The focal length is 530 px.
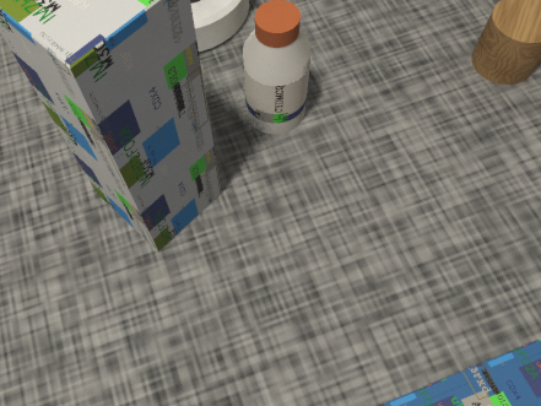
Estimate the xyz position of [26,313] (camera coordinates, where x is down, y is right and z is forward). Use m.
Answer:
(0.079, -0.174, 0.363)

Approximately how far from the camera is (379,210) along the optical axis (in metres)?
0.40

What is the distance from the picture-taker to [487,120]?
44.0 cm

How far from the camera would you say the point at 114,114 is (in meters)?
0.25

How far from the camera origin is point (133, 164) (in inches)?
11.38

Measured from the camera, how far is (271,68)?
0.37 meters

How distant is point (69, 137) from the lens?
323 millimetres

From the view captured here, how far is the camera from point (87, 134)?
0.904ft

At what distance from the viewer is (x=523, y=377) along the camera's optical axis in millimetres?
340

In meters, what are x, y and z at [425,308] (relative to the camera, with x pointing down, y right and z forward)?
(0.072, 0.103, 0.369)

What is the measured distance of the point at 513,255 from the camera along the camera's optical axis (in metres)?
0.39

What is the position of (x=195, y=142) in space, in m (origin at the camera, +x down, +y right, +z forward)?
(-0.037, -0.047, 0.328)
